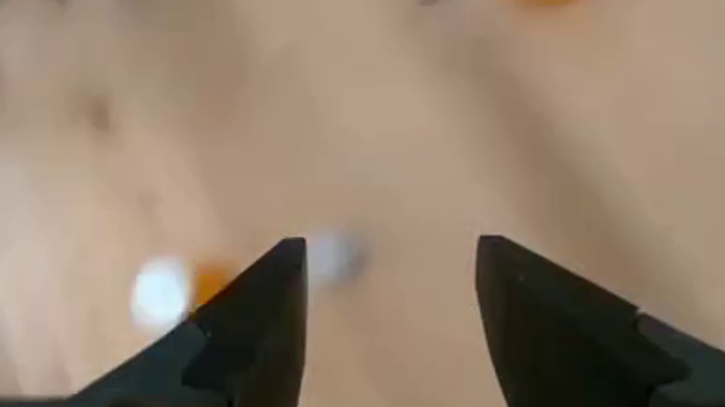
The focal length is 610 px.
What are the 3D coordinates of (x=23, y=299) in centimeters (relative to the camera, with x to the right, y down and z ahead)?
(-30.2, 8.5, 53.3)

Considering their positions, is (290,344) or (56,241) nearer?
(290,344)

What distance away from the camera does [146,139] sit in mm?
510

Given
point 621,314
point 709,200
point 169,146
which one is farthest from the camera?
point 169,146

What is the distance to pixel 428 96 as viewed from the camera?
1.436 ft

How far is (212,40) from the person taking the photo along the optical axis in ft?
1.636

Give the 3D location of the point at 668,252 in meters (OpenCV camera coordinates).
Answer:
(0.201, 0.032, 0.407)

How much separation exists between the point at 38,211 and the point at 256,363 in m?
0.552

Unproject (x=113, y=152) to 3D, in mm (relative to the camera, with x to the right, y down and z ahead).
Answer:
(-218, -45, 520)

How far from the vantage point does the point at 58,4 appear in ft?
1.834

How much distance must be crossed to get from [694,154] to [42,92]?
54.7cm

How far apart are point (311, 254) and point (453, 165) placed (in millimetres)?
124

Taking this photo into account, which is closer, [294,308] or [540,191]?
[294,308]

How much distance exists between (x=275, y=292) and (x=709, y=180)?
1.329ft

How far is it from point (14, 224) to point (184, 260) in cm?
18.8

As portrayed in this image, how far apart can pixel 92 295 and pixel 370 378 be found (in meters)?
0.250

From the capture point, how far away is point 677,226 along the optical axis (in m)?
0.408

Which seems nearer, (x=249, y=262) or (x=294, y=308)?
(x=294, y=308)

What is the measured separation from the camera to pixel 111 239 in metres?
0.510

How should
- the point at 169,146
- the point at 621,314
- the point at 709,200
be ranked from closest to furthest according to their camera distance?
1. the point at 621,314
2. the point at 709,200
3. the point at 169,146

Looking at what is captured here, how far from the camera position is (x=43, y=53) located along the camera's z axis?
0.557 m

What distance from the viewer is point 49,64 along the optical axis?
553 millimetres

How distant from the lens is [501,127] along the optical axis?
0.422 m
